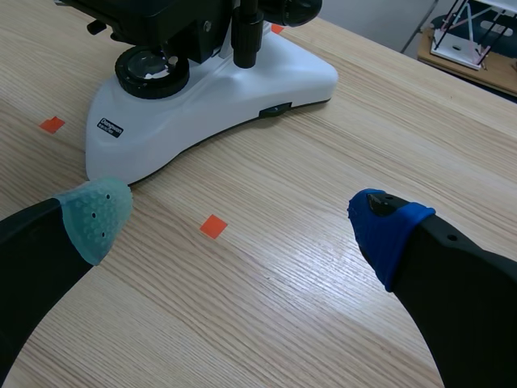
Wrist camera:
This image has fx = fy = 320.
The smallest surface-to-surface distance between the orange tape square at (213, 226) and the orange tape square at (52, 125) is 196 mm.
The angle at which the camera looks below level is 59 deg.
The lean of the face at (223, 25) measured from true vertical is 8 deg.
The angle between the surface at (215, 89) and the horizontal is 38 deg.
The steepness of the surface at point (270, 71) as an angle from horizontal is 16 deg.
